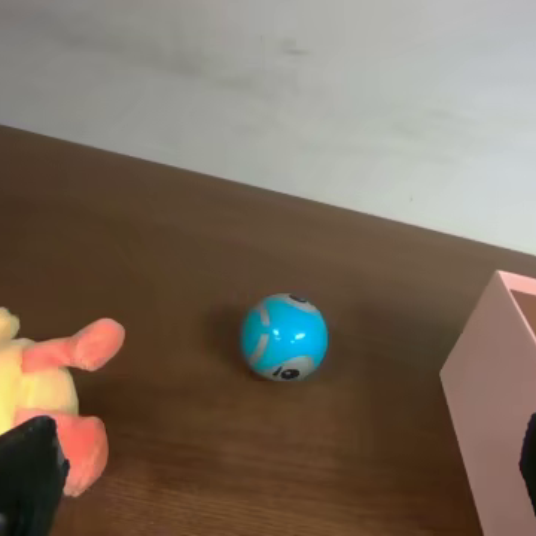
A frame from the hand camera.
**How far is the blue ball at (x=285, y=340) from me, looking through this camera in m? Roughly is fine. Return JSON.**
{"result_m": 0.31}

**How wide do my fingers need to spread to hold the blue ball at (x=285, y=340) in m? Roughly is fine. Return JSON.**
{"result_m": 0.06}

